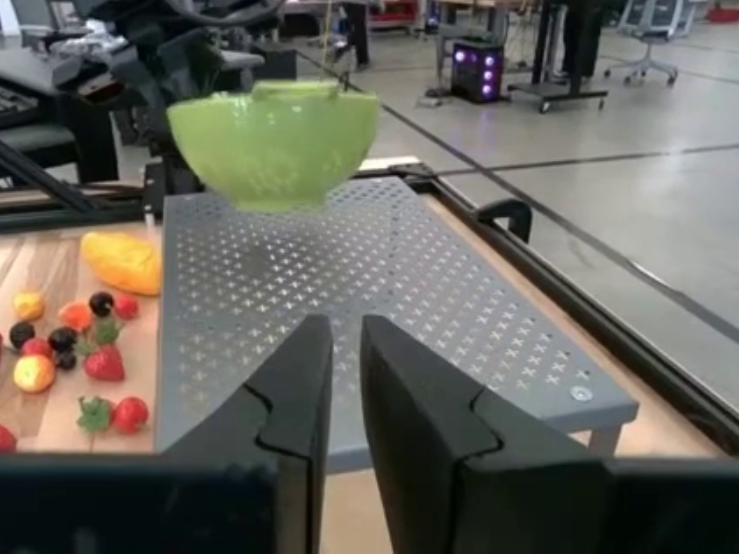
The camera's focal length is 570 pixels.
1. If the small orange-yellow fruit at (35, 372) must end up exactly halfway across the photo, which way does it travel, right or left? Answer in JSON.
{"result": "right"}
2. Which way should the small orange-yellow fruit at (35, 372) slide to reach the nearer side edge of the photo, left or right? Answer in JSON.
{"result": "left"}
3. Should the camera pan right to bring the strawberry at (102, 362) to the centre of the shot? Answer in JSON.
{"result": "no"}
4. Suppose the lens faces north horizontally: is the strawberry at (102, 362) more to the east or west of the image centre? Answer in JSON.
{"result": "west"}
